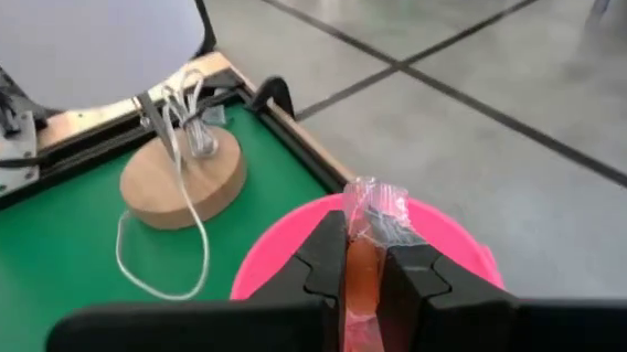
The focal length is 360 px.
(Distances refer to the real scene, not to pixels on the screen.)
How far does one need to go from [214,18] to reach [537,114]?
2480 mm

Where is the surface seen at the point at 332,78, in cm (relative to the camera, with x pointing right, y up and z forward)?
(11.2, 56.1, 206.0)

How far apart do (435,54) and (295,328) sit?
2321 mm

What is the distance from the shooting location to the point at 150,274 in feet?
1.160

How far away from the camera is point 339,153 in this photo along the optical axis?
1624mm

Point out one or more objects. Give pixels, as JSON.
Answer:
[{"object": "white cord", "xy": [205, 254]}]

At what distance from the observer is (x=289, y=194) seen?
1.313 feet

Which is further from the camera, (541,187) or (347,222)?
(541,187)

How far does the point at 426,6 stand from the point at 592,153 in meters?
1.672

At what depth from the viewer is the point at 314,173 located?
0.409 meters

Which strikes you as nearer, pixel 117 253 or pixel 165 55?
pixel 165 55

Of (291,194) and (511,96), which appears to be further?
(511,96)

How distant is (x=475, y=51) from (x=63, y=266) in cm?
225.6

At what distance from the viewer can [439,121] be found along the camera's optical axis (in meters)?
1.684

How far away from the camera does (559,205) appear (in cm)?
128.2

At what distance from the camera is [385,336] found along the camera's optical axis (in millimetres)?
85

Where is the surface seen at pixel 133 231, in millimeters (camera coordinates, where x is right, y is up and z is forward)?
(-197, -60, 394)

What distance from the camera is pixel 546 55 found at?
194.8cm
